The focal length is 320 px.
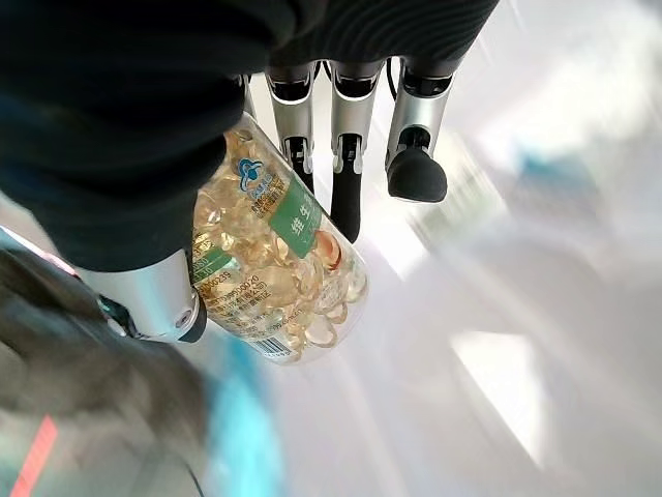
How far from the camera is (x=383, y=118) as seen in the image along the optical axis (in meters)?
0.258

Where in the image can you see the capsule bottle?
(274, 260)

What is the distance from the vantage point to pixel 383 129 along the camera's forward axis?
262mm

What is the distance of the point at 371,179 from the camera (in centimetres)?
28.3
